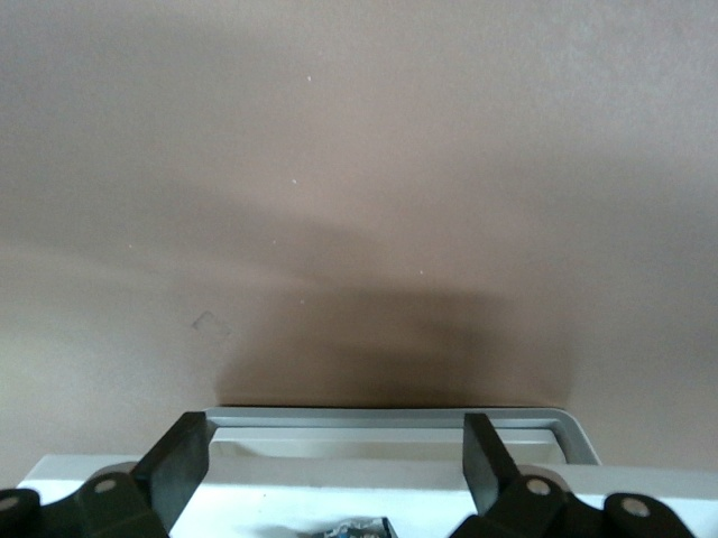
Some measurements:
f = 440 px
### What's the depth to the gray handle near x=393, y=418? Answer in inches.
Approximately 12.6in.

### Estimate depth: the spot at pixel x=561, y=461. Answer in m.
Approximately 0.299m.

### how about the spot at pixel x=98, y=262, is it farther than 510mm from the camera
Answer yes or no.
No.

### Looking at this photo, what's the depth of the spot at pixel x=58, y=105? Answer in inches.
Approximately 9.5in.

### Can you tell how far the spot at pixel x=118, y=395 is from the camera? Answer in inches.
Approximately 13.6in.

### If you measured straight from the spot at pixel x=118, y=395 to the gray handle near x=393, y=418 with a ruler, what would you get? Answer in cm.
Approximately 21.9cm.

